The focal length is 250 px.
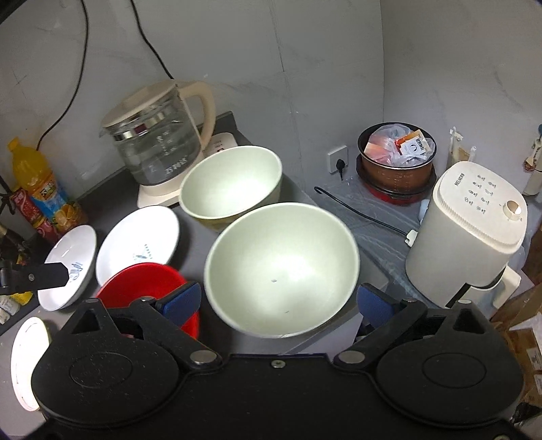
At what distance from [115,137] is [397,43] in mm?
789

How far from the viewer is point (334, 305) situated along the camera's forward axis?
0.218m

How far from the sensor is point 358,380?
0.155ft

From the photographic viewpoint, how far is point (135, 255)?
371 mm

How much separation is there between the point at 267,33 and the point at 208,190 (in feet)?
1.339

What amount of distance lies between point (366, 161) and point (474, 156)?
296mm

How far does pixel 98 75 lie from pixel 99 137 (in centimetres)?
14.1

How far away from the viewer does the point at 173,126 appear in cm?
35.9

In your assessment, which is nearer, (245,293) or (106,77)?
(245,293)

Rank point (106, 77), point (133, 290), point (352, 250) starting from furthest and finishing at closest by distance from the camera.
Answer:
point (106, 77)
point (133, 290)
point (352, 250)

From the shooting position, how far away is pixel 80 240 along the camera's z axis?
0.407m

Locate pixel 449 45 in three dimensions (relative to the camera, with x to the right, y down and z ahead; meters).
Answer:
(0.447, -0.467, 0.416)

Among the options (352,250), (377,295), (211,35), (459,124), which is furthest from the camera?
(459,124)

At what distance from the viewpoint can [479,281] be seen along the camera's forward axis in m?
0.325

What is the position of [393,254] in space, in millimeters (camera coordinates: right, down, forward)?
(277, 74, 556)

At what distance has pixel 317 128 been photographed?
2.363 ft

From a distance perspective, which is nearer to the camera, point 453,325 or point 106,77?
point 453,325

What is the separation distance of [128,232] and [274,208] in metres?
0.284

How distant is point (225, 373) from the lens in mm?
50

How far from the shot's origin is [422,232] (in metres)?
0.418

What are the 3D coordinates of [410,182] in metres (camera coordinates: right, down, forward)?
(0.342, -0.106, 0.585)

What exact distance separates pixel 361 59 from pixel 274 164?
56.7 centimetres

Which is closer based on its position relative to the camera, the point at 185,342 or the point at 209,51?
the point at 185,342
